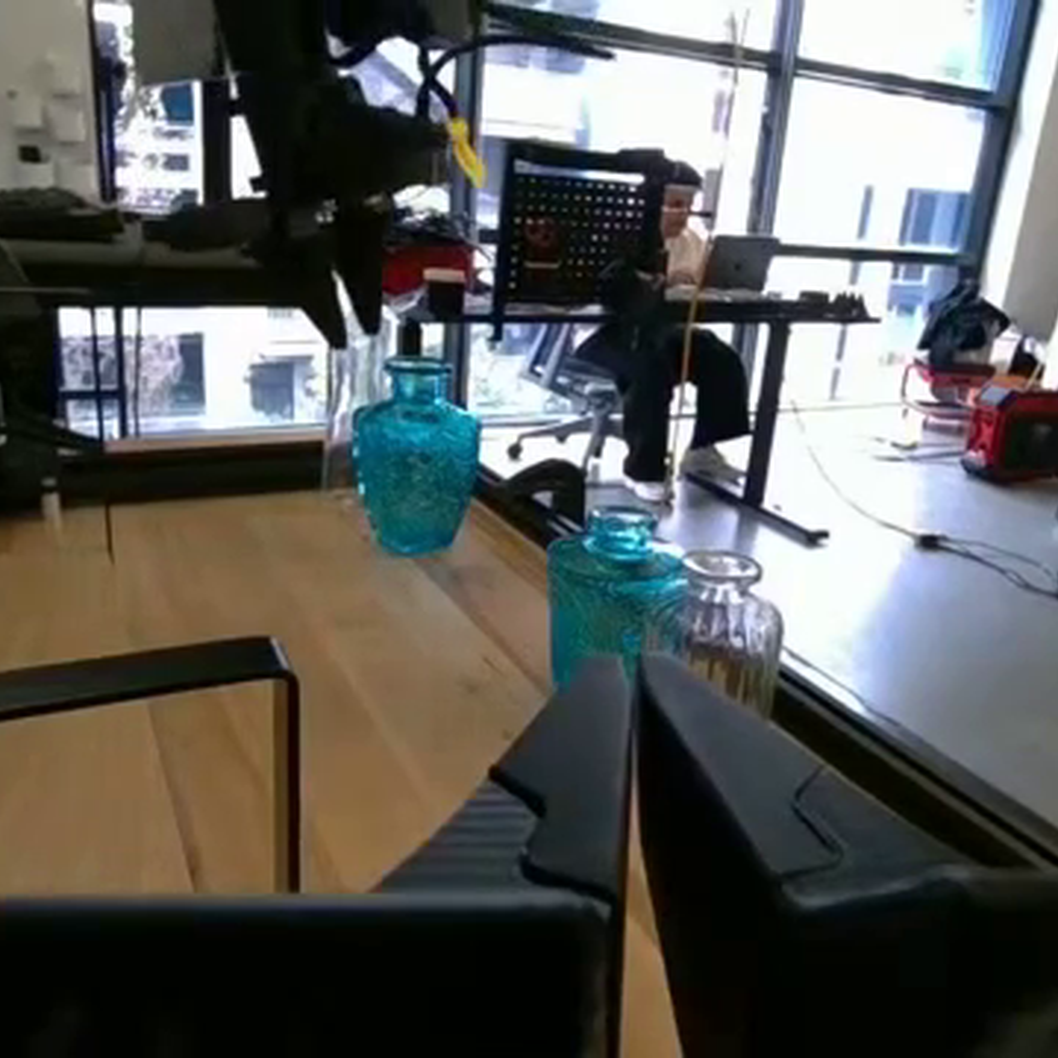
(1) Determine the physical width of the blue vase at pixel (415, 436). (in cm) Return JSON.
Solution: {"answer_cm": 8.4}
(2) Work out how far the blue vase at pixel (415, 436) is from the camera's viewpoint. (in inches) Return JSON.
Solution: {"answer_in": 24.8}
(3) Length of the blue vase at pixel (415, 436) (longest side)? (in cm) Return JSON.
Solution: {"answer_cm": 13.5}
